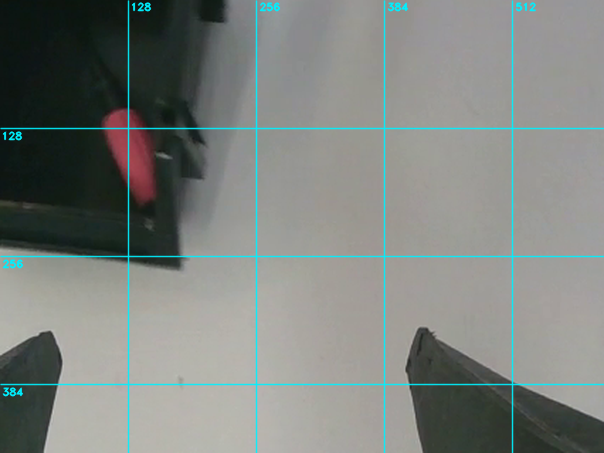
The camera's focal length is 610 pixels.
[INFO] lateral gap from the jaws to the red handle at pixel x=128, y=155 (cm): left by 5.2
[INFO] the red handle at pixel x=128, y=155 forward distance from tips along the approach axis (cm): 14.9
